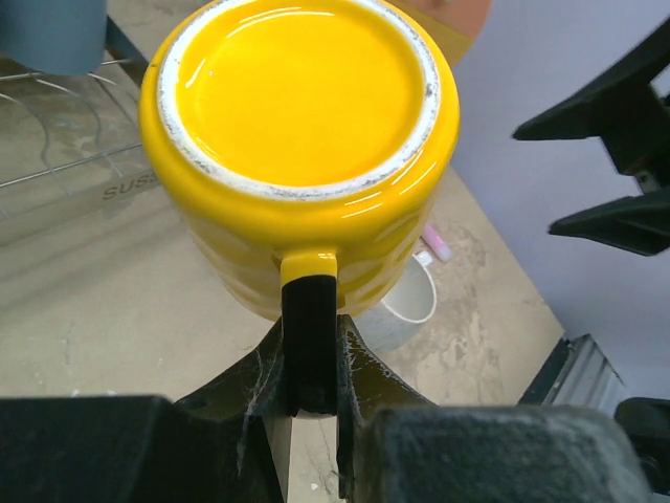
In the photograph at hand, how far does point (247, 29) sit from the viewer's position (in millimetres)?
105

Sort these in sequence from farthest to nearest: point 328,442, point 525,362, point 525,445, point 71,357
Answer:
point 525,362, point 328,442, point 71,357, point 525,445

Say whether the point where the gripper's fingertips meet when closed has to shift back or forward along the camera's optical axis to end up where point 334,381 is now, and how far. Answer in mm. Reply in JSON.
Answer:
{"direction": "back", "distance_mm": 47}

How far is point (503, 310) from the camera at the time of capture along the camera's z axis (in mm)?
595

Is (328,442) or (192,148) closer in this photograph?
(192,148)

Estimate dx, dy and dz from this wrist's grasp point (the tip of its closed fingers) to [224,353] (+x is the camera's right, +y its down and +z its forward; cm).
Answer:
(-8.5, 5.4, 17.9)

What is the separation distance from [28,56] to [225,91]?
11.53 inches

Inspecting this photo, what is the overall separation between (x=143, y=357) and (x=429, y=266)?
1.206ft

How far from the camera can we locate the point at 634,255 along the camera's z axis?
0.616 metres

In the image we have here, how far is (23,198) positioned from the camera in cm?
29.7

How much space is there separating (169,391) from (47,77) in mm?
295

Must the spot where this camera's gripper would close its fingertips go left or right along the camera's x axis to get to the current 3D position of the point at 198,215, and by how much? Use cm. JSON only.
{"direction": "left", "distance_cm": 2.4}

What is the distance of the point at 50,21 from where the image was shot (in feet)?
0.906

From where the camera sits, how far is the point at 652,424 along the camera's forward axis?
1.292 ft

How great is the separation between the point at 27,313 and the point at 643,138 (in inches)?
17.19

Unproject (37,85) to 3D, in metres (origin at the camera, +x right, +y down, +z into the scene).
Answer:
(-0.262, -0.146, 0.348)

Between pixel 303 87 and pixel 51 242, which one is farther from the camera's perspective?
pixel 51 242

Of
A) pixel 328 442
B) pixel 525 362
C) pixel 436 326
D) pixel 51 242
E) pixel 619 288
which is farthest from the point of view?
pixel 619 288

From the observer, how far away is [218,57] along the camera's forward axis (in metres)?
0.102

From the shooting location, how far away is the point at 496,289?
2.013 feet

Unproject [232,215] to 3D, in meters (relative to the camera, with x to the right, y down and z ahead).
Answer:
(-0.023, -0.009, 0.088)

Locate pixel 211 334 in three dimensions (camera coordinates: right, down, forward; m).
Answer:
(-0.104, 0.065, 0.330)

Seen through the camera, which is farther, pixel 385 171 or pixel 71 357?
pixel 71 357

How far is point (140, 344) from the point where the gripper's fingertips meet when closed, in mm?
205

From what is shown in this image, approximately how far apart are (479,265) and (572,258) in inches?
7.24

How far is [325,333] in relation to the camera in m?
0.098

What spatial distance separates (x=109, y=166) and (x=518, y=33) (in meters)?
0.638
